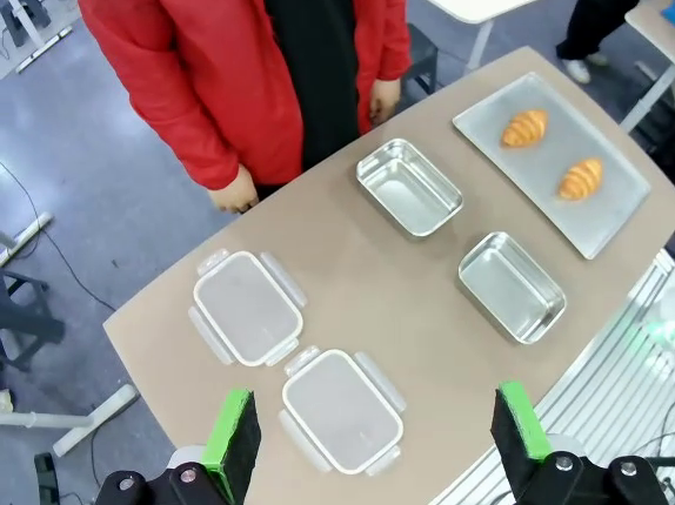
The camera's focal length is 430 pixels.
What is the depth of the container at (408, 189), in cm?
79.5
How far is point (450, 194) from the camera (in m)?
0.762
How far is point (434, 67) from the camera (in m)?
1.641
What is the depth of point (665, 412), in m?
0.838
